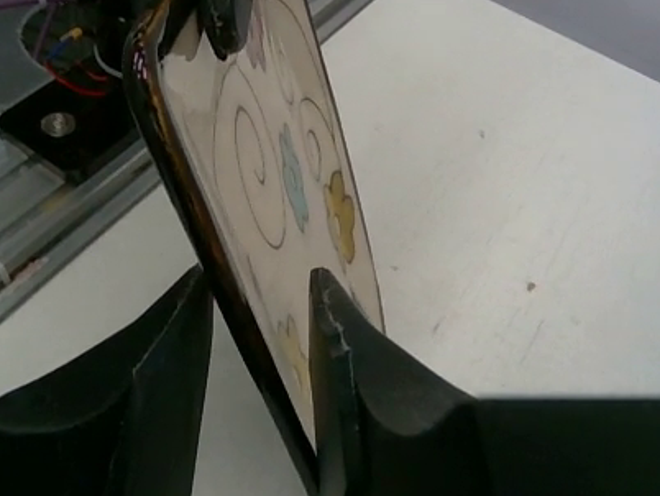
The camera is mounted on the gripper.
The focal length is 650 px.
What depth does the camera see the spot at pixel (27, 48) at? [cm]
about 41.6 centimeters
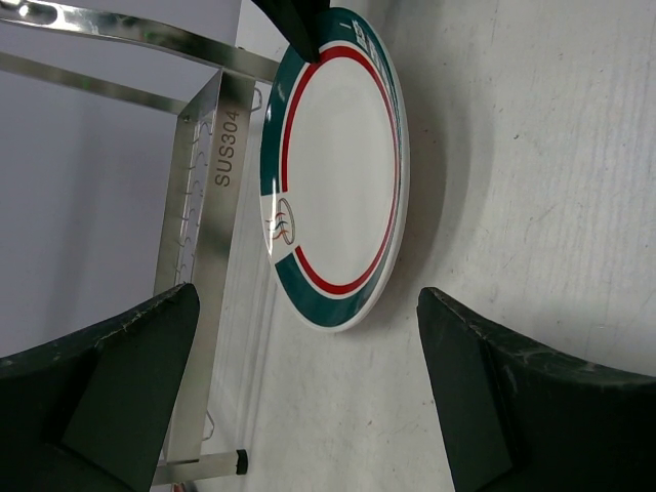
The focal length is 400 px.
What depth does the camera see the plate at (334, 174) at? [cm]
about 27.9 centimeters
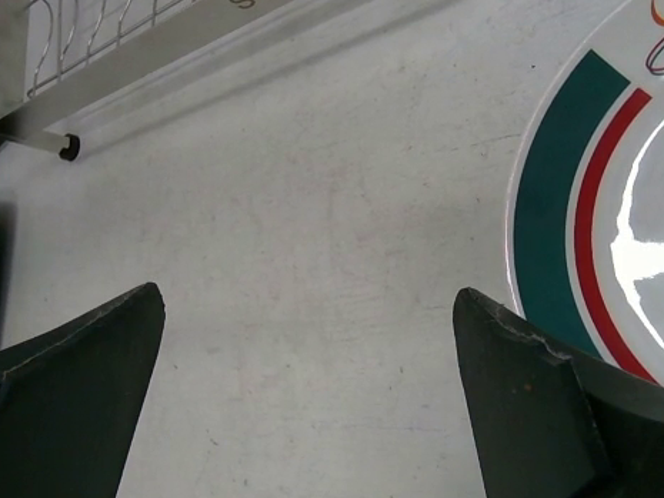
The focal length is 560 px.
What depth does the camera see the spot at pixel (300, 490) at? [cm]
about 29.1 centimeters
